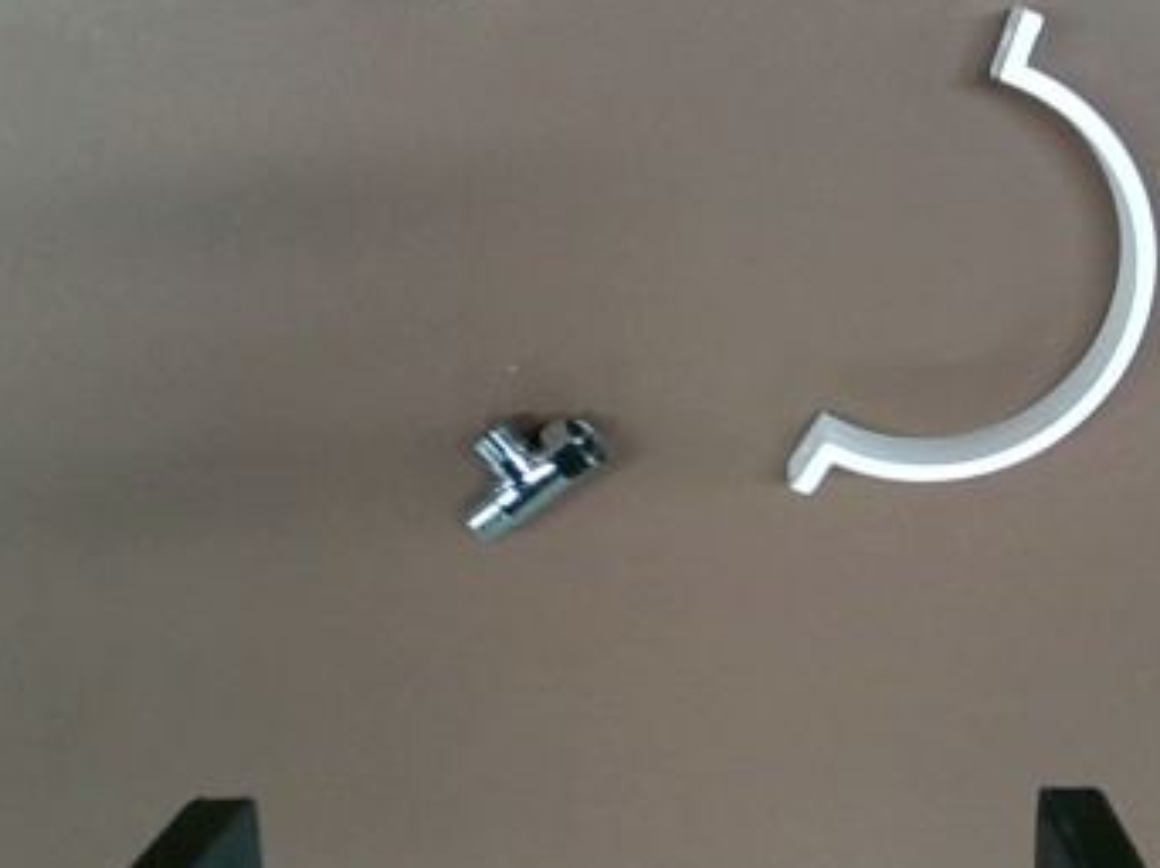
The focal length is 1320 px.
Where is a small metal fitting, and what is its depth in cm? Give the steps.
Location: (537, 466)
Opposite edges: (496, 428), (548, 499)
Span in pixels = √((548 - 496)² + (499 - 428)²) = 88 px
Real span ≈ 3.3 cm
Distance = focal length × real span / span in pixels = 1320 × 3.3 / 88 = 49.5 cm
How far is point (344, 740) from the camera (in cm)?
55.0
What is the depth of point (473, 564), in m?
0.53
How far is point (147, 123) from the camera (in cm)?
48.2
